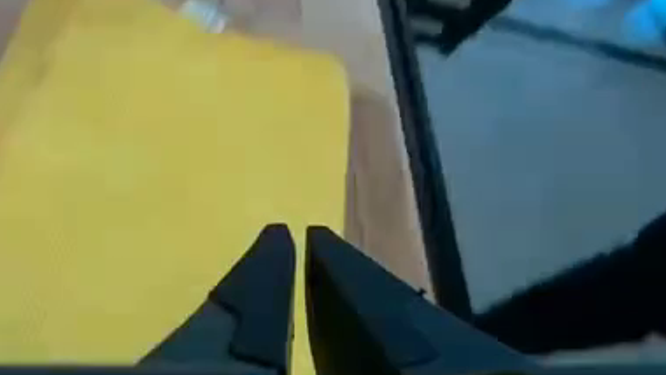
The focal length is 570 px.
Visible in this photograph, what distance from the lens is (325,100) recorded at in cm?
26.3

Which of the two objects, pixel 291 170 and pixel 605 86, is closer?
pixel 291 170

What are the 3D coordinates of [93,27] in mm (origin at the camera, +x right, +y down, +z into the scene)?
(-97, -65, 216)

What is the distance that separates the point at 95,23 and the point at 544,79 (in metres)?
1.814

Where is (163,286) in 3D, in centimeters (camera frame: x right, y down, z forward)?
(-6.0, 3.5, 19.5)

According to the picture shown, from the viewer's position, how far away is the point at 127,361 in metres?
0.180

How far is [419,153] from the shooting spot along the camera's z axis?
0.300m

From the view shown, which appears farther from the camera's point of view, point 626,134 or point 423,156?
point 626,134

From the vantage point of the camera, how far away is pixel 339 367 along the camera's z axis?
80mm

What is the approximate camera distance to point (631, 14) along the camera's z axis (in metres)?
2.272

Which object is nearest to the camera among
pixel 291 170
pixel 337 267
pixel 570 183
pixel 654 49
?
pixel 337 267

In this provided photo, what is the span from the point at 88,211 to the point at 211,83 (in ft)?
0.255

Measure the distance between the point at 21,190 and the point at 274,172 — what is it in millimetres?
98

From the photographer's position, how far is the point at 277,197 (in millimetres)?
231

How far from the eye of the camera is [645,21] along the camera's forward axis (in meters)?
2.299

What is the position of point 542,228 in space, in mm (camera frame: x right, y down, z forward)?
(533, 104, 1569)

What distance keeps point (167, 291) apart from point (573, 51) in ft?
6.719

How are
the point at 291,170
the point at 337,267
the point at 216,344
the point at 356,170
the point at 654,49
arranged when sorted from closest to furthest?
the point at 216,344
the point at 337,267
the point at 291,170
the point at 356,170
the point at 654,49

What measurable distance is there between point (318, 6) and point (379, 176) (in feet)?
0.341

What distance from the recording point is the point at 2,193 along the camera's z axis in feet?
0.579

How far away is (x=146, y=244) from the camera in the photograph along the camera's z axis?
197 millimetres

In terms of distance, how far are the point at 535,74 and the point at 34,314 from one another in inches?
73.12

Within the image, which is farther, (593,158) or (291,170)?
(593,158)
